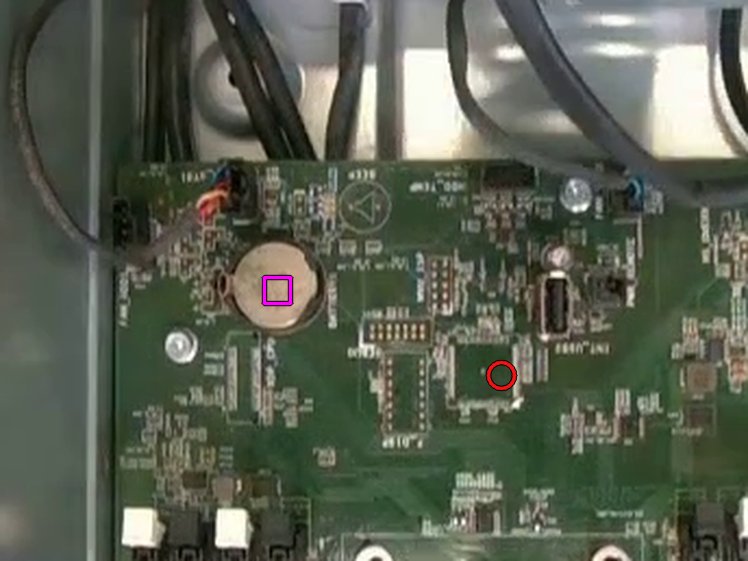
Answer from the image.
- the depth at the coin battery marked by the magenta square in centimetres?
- 20.0 cm
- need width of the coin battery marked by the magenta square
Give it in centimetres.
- 2.0 cm
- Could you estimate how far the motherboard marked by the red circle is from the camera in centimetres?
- 20.4 cm
